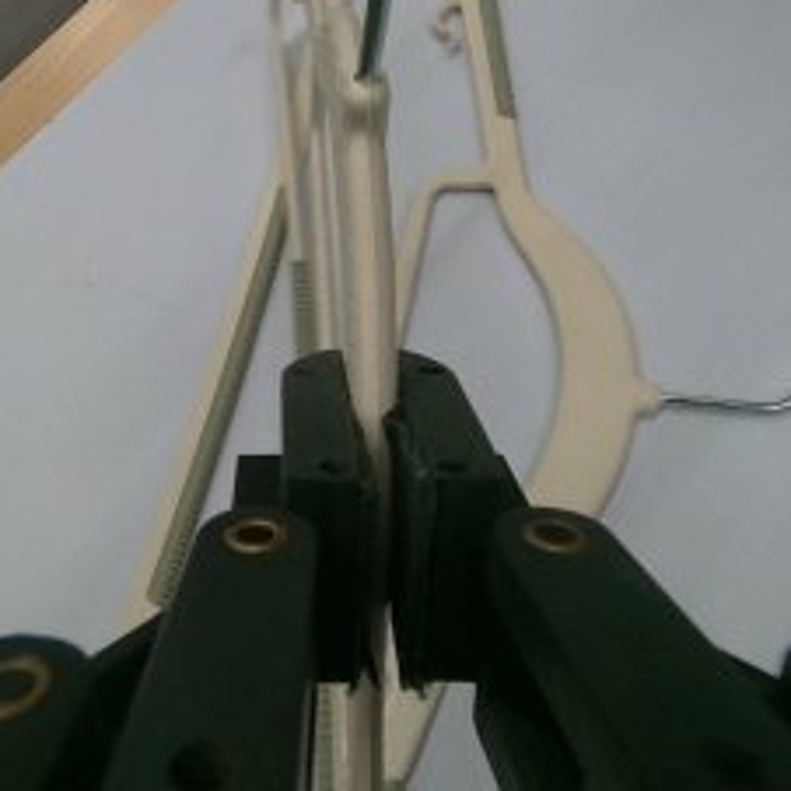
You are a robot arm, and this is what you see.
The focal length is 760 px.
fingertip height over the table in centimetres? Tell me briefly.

To bring its tips level with the table, the hand must descend 9.2 centimetres.

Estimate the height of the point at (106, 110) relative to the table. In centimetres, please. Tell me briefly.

The point at (106, 110) is 0.0 centimetres above the table.

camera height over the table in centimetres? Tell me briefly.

The camera is 19.1 centimetres above the table.

